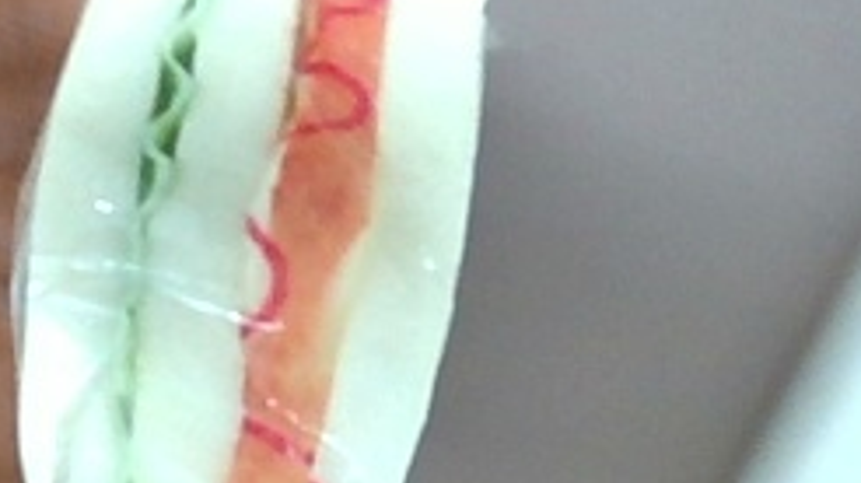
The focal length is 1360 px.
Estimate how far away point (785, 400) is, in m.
0.375
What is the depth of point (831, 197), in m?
0.360
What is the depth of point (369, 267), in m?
0.145
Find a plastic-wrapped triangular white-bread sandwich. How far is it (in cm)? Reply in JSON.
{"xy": [250, 183], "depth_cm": 14.7}
